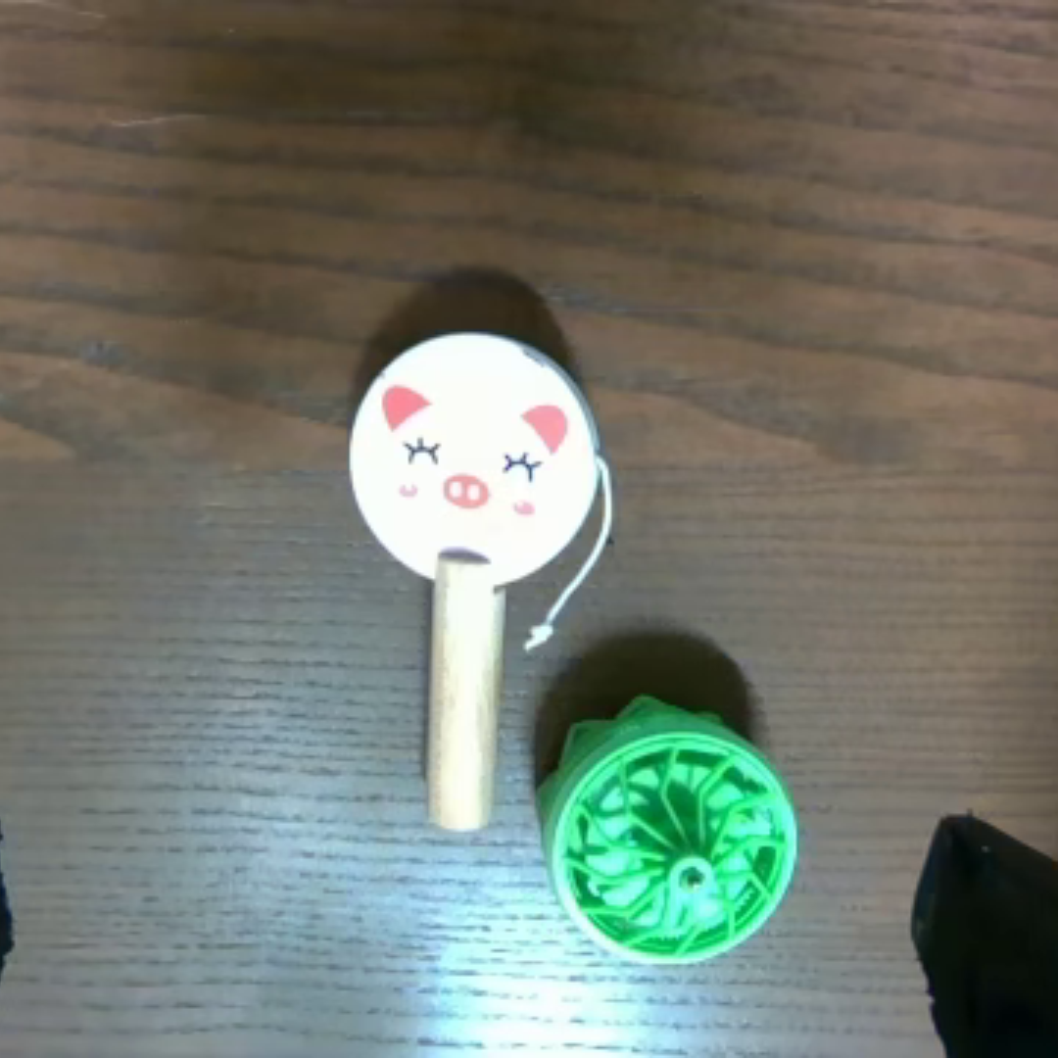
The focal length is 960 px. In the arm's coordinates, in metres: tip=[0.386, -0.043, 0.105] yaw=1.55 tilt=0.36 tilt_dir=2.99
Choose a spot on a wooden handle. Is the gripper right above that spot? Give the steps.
Wooden handle: at (471, 601)
Spot straight below the gripper: (418, 630)
Offset right in the image ~ 0.011 m
Offset up in the image ~ 0.010 m
Image right, in the arm's axes = (cos(yaw), sin(yaw)) = (cos(1.55), sin(1.55)) = (0.021, 1.000)
Image up, in the arm's axes = (-sin(yaw), cos(yaw)) = (-1.000, 0.021)
Move = offset right * image right + offset up * image up = 0.011 * (0.021, 1.000) + 0.010 * (-1.000, 0.021) = (-0.010, 0.011) m
Goal = tip + move = (0.386, -0.043) + (-0.010, 0.011) = (0.376, -0.032) m
Distance to move = sqrt((-0.010)**2 + 0.011**2) = 0.015 m
Lined up (within 0.02 m)? 0.015 < 0.02, so yes
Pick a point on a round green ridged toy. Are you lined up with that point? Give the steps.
Round green ridged toy: at (665, 809)
Spot straight below the gripper: (418, 630)
Offset right in the image ~ 0.050 m
Offset up in the image ~ -0.031 m
Image right, in the arm's axes = (cos(yaw), sin(yaw)) = (cos(1.55), sin(1.55)) = (0.021, 1.000)
Image up, in the arm's axes = (-sin(yaw), cos(yaw)) = (-1.000, 0.021)
Move = offset right * image right + offset up * image up = 0.050 * (0.021, 1.000) + (-0.031) * (-1.000, 0.021) = (0.032, 0.049) m
Goal = tip + move = (0.386, -0.043) + (0.032, 0.049) = (0.418, 0.006) m
Distance to move = sqrt(0.032**2 + 0.049**2) = 0.059 m
Lined up (within 0.02 m)? 0.059 >= 0.02, so no
